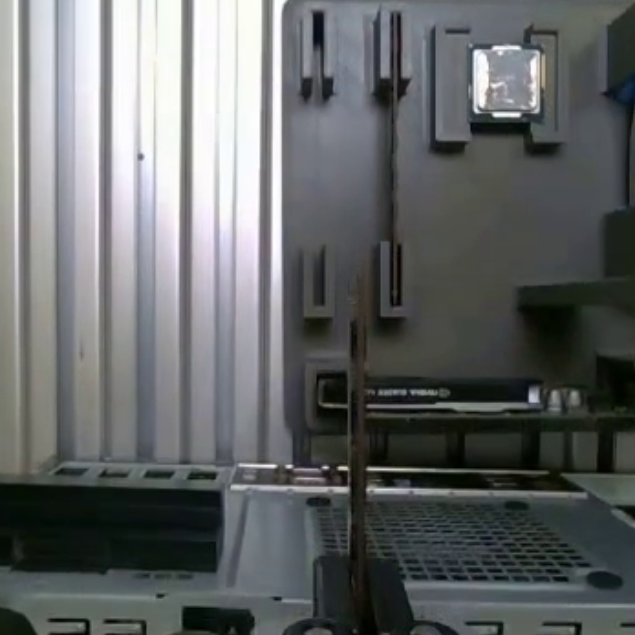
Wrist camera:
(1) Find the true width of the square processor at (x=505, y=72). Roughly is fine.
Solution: 3 cm
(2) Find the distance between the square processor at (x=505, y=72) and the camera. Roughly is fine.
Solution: 34 cm
